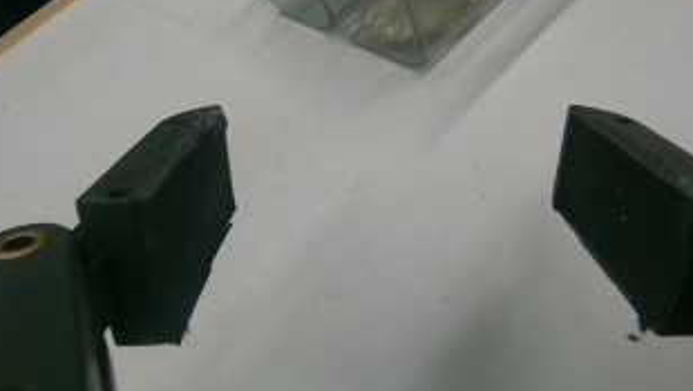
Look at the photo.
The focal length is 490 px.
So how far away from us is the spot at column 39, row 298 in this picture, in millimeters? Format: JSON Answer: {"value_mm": 63}
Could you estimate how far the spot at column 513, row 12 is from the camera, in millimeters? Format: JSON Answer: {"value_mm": 199}
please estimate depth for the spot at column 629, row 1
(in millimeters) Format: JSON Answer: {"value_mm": 180}
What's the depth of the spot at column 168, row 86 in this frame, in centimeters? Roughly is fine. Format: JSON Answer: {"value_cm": 26}
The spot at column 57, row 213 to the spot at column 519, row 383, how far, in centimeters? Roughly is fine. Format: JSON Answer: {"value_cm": 21}
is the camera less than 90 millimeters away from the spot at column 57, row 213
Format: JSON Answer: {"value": false}
